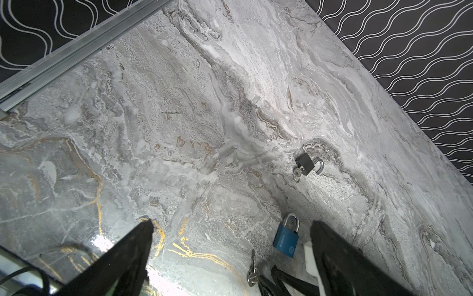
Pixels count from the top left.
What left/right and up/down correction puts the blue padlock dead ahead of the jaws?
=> right by 0.091 m, down by 0.172 m
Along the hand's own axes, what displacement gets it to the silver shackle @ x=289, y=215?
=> right by 0.103 m, down by 0.155 m, forward by 0.140 m
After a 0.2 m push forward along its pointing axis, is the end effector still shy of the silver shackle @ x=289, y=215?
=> no
